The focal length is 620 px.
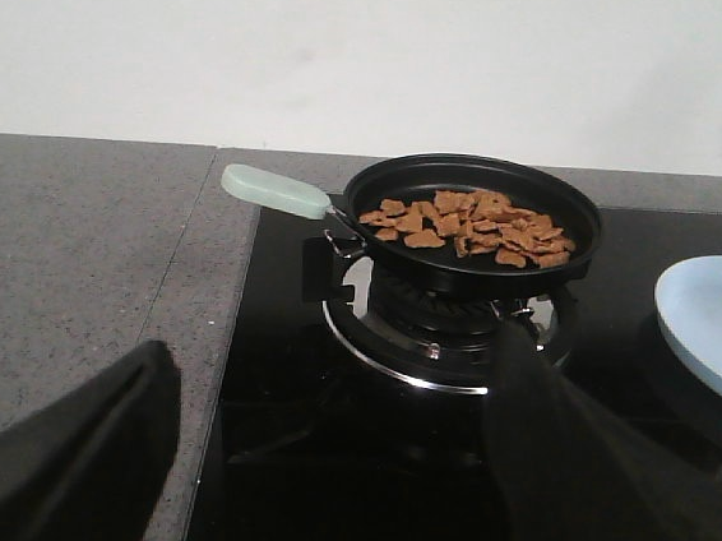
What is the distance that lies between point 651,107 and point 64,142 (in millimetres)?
611

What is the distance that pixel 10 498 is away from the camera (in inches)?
2.59

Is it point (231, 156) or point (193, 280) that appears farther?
point (231, 156)

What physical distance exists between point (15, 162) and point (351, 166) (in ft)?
1.070

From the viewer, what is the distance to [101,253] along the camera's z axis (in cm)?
48.4

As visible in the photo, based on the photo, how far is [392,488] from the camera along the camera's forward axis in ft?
1.069

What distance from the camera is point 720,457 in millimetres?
360

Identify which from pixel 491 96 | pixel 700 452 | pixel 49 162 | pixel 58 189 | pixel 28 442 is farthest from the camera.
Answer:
pixel 491 96

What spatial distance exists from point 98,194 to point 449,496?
1.346ft

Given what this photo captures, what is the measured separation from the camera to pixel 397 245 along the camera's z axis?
1.307 ft

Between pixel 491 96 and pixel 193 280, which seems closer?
pixel 193 280

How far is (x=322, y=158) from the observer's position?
663 millimetres

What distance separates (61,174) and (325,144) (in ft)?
0.864

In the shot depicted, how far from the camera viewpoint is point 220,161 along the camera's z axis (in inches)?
25.10

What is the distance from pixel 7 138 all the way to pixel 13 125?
0.054ft

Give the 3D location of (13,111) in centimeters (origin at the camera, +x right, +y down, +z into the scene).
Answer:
(-35.9, -16.4, 63.9)

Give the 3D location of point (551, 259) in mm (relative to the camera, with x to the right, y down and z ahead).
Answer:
(115, -7, 381)

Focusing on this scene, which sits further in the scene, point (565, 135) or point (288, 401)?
point (565, 135)

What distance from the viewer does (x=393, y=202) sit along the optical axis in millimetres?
445

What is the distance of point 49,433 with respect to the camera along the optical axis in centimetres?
7.8

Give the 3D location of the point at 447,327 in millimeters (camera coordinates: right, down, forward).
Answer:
(54, 36, 396)

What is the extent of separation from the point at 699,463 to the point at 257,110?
0.497 metres

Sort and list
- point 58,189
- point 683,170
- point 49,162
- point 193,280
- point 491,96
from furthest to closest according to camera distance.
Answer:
point 683,170 > point 491,96 > point 49,162 > point 58,189 > point 193,280
